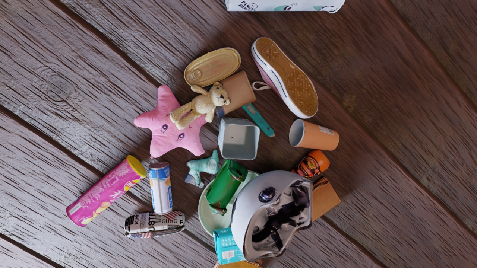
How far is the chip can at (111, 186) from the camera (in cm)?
88.2
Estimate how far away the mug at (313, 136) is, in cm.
95.7
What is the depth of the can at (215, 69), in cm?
86.1
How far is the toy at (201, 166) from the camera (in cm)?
93.5
